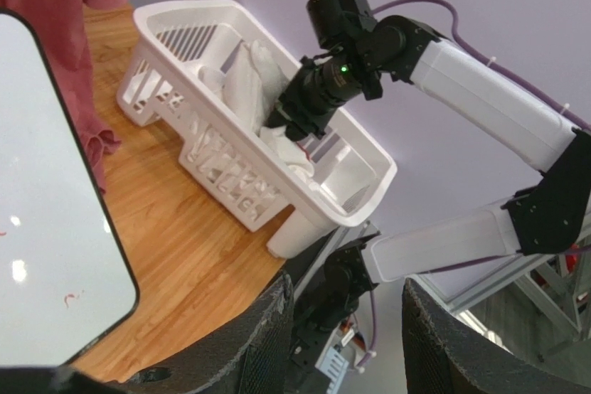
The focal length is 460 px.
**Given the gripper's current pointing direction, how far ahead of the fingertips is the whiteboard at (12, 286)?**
I'd say 11.8cm.

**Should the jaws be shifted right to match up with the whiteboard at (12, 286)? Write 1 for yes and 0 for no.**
0

